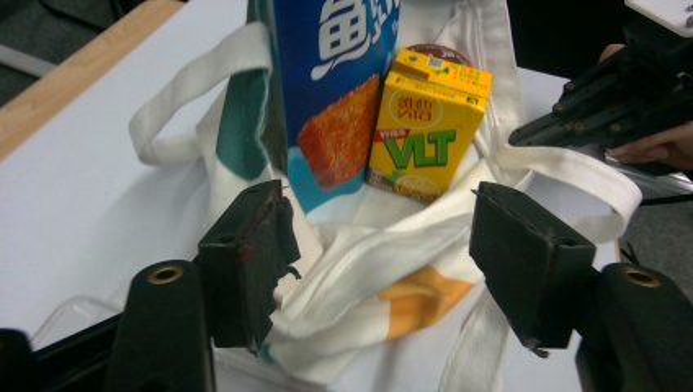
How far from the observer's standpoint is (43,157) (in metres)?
0.30

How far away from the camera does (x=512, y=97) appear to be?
302mm

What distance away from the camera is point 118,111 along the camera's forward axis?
33.4cm

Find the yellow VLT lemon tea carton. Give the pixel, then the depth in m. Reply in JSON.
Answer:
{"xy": [429, 123], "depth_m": 0.229}

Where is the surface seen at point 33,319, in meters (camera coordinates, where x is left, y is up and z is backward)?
(0.202, -0.079, -0.228)

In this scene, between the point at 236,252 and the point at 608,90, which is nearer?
the point at 236,252

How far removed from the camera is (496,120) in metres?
0.31

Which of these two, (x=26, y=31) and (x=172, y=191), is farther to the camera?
(x=26, y=31)

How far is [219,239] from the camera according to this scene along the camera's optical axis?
0.243 feet

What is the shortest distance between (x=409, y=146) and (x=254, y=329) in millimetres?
196

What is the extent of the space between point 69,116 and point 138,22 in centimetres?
19.1

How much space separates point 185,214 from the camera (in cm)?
27.8

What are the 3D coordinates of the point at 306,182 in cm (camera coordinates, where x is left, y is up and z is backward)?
(2.7, 1.0, -24.2)

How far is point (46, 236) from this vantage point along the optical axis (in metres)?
0.26

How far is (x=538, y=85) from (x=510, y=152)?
17.7 cm

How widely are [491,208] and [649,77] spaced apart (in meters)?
0.25

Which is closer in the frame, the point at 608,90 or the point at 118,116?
the point at 608,90

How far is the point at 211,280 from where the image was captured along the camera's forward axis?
0.07 metres
